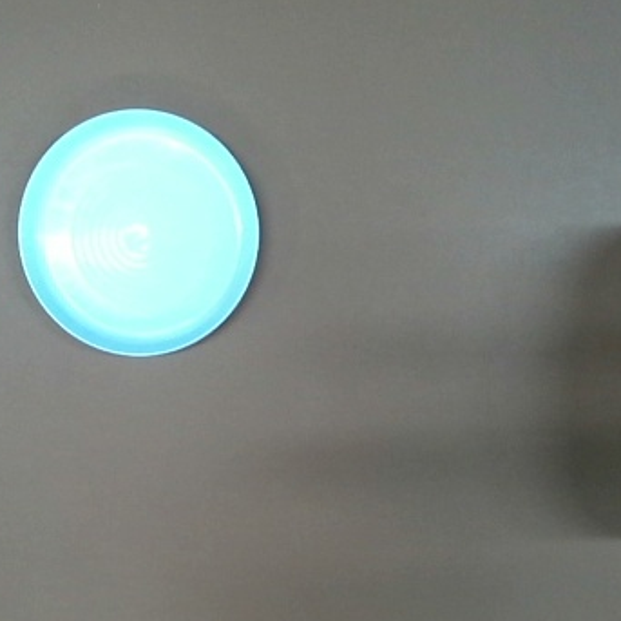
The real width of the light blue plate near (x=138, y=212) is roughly 186 mm.
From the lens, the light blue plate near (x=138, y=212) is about 549 mm away.
